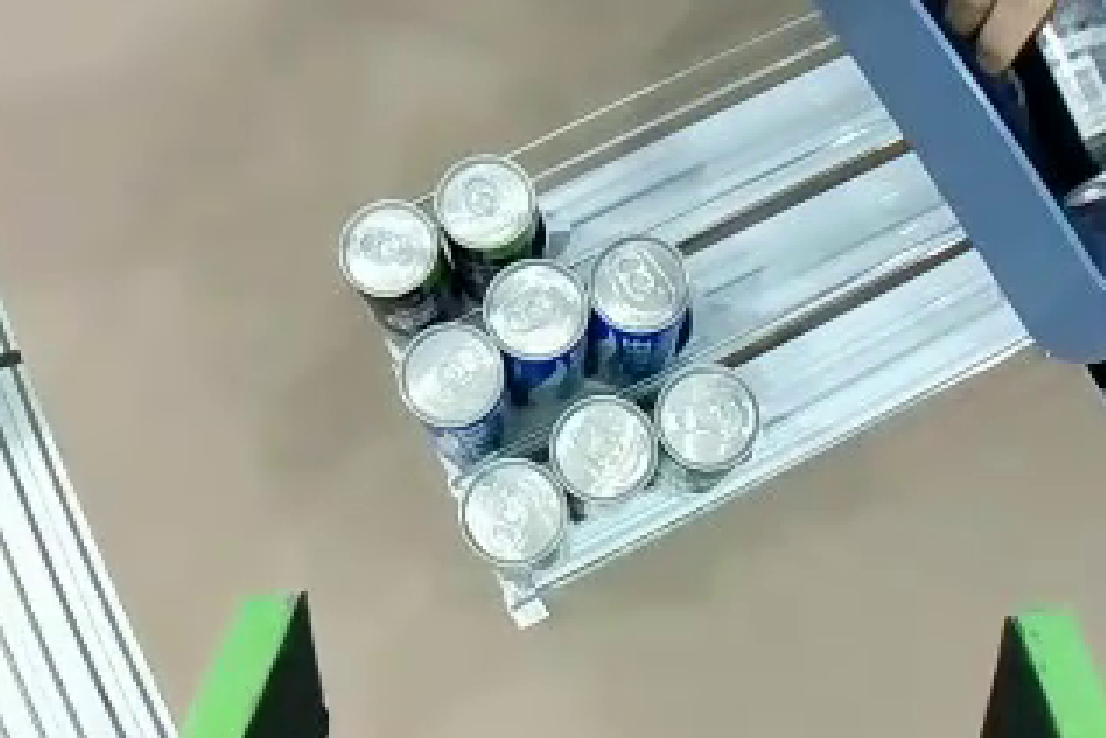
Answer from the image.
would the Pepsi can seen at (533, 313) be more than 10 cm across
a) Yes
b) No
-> b)
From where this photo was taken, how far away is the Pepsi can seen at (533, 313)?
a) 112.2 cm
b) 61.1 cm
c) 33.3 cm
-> b)
